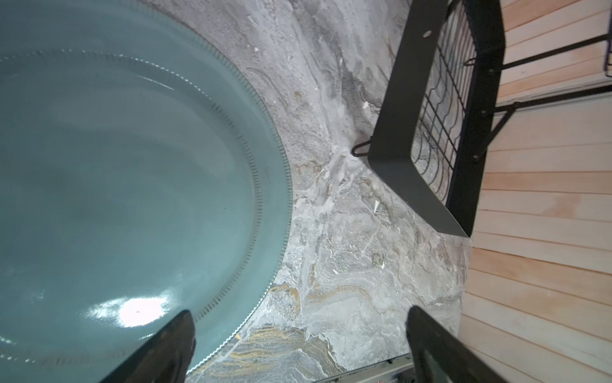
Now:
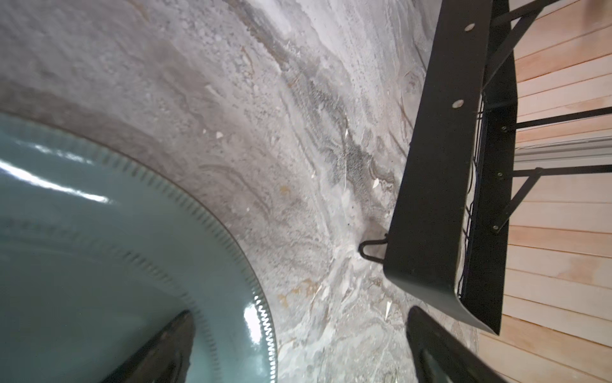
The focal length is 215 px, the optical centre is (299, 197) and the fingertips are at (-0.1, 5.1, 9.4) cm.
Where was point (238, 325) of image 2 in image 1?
[271, 163]
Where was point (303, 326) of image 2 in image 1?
[312, 192]
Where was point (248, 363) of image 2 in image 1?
[278, 186]
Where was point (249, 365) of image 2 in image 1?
[279, 189]
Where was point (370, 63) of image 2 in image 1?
[360, 6]
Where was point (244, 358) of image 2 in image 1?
[274, 183]
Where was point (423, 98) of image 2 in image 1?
[403, 35]
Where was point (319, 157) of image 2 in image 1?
[320, 75]
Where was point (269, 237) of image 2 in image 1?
[288, 124]
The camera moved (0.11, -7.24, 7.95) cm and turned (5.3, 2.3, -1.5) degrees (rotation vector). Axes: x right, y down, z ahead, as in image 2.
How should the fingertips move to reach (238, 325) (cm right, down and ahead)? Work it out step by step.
In image 1: (271, 163)
Lens distortion: small, but non-square pixels can throw off triangulation
Estimated depth ≈ 10.8 cm
Right of the camera ≈ -3.1 cm
Down from the camera ≈ 6.0 cm
From the fingertips = (right, down, depth) − fingertips = (-3.1, 6.0, 10.8) − (-0.1, 5.1, 9.4) = (-3.0, 0.9, 1.4) cm
Would the fingertips close on that exact spot? maybe
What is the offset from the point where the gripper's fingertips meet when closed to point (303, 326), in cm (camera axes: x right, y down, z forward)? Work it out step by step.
In image 1: (312, 192)
Lens distortion: small, but non-square pixels can throw off triangulation
Estimated depth ≈ 15.8 cm
Right of the camera ≈ 0.3 cm
Down from the camera ≈ 8.9 cm
From the fingertips = (right, down, depth) − fingertips = (0.3, 8.9, 15.8) − (-0.1, 5.1, 9.4) = (0.4, 3.8, 6.4) cm
Would the fingertips close on that exact spot? no
